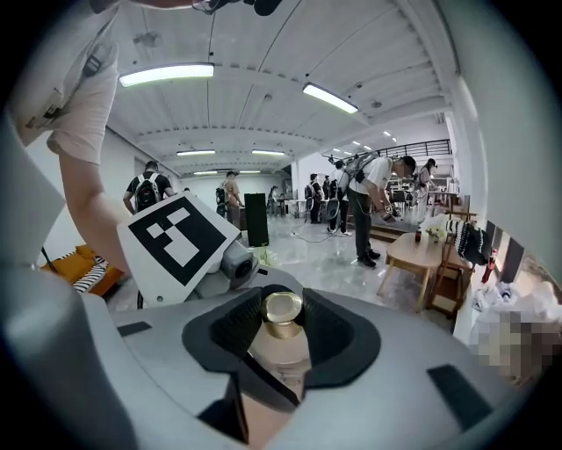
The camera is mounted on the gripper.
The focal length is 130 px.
[request] For the surface at (x=298, y=266) and the surface at (x=366, y=111), which is farther from the camera? Answer in a sentence.
[reply] Of the surface at (x=298, y=266) and the surface at (x=366, y=111), the camera is farther from the surface at (x=366, y=111).
[request] What is the depth value of the surface at (x=255, y=191)? Give it in m. Answer in a sentence.
[reply] The distance from the camera to the surface at (x=255, y=191) is 5.20m.
[request] Does the surface at (x=187, y=125) lie beyond 0.9m of the camera? Answer yes or no.
[reply] yes
[request] Estimate depth: the surface at (x=215, y=186). Give it in m. Answer in a sentence.
[reply] The distance between the lens and the surface at (x=215, y=186) is 5.09m.
[request] Which is further into the scene, the surface at (x=195, y=113) or the surface at (x=366, y=122)? Answer in a sentence.
[reply] In this photo, of the surface at (x=195, y=113) and the surface at (x=366, y=122), the more distant one is the surface at (x=366, y=122).
